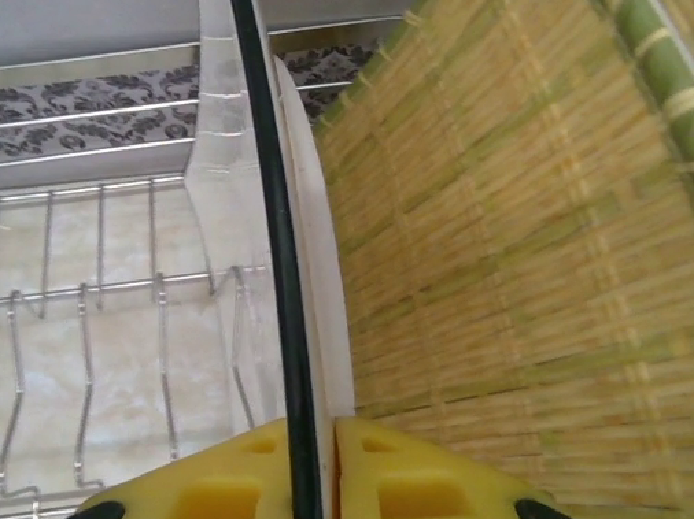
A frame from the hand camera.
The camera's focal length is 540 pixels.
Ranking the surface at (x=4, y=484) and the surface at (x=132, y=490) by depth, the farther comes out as the surface at (x=4, y=484).
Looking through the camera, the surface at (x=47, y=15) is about twenty-one centimetres away.
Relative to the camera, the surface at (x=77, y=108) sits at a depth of twenty-six centimetres.
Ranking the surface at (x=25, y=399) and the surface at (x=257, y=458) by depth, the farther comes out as the surface at (x=25, y=399).
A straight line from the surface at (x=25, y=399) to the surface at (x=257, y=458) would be twenty-eight centimetres long.
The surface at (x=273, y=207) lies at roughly seven centimetres from the camera.
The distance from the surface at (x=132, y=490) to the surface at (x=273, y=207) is four centimetres.
